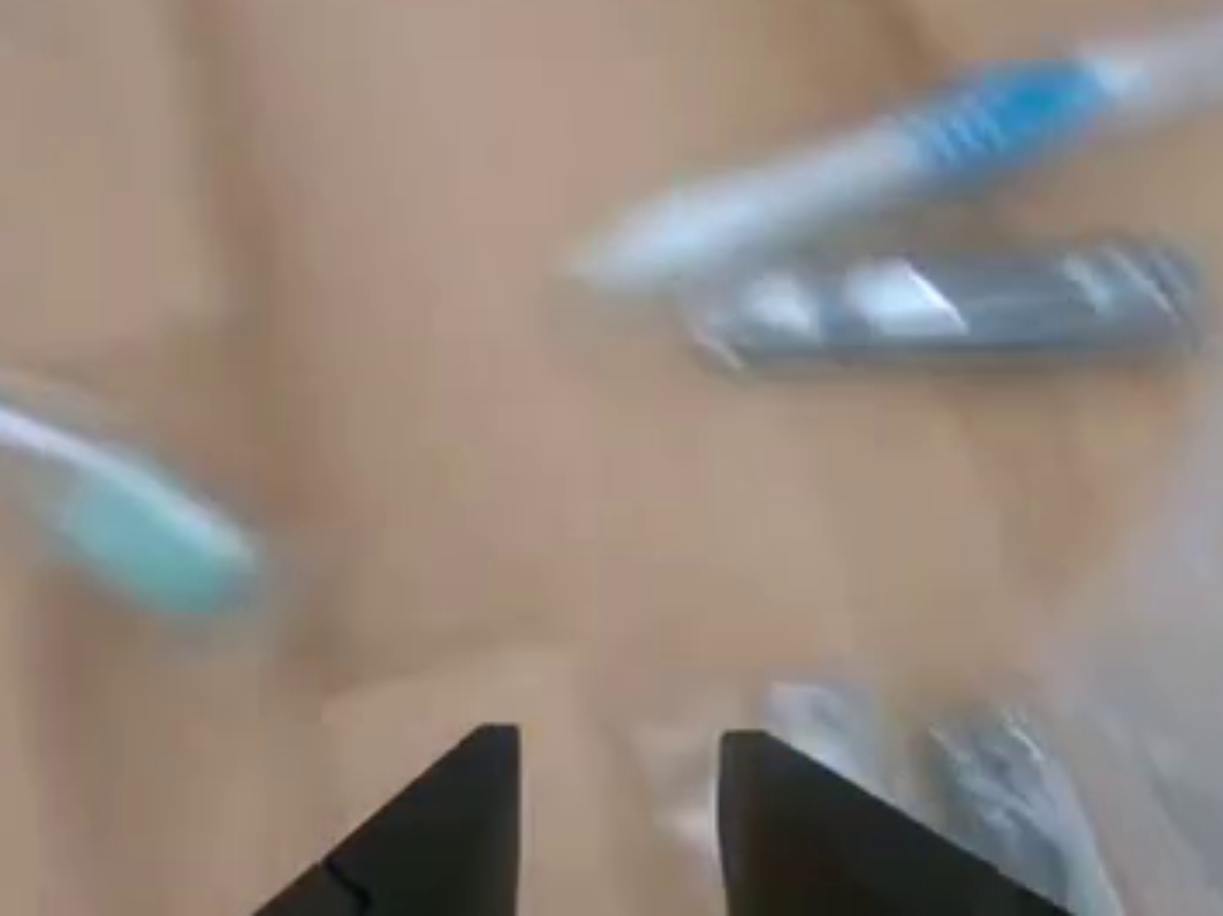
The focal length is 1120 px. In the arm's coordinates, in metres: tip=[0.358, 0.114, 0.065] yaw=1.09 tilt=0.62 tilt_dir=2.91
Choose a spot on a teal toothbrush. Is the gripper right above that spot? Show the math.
Teal toothbrush: pixel (153, 544)
Spot straight below the gripper: (683, 800)
Offset right in the image ~ -0.094 m
Offset up in the image ~ 0.046 m
Image right, in the arm's axes = (cos(yaw), sin(yaw)) = (cos(1.09), sin(1.09)) = (0.462, 0.887)
Image up, in the arm's axes = (-sin(yaw), cos(yaw)) = (-0.887, 0.462)
Move = offset right * image right + offset up * image up = -0.094 * (0.462, 0.887) + 0.046 * (-0.887, 0.462) = (-0.084, -0.062) m
Goal = tip + move = (0.358, 0.114) + (-0.084, -0.062) = (0.274, 0.052) m
Distance to move = sqrt((-0.084)**2 + (-0.062)**2) = 0.104 m
Lined up (within 0.02 m)? 0.104 >= 0.02, so no
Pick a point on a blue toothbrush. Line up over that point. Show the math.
Blue toothbrush: pixel (958, 139)
Spot straight below the gripper: (683, 800)
Offset right in the image ~ 0.052 m
Offset up in the image ~ 0.113 m
Image right, in the arm's axes = (cos(yaw), sin(yaw)) = (cos(1.09), sin(1.09)) = (0.462, 0.887)
Image up, in the arm's axes = (-sin(yaw), cos(yaw)) = (-0.887, 0.462)
Move = offset right * image right + offset up * image up = 0.052 * (0.462, 0.887) + 0.113 * (-0.887, 0.462) = (-0.076, 0.098) m
Goal = tip + move = (0.358, 0.114) + (-0.076, 0.098) = (0.282, 0.212) m
Distance to move = sqrt((-0.076)**2 + 0.098**2) = 0.124 m
Lined up before the move (within 0.02 m)? 0.124 >= 0.02, so no
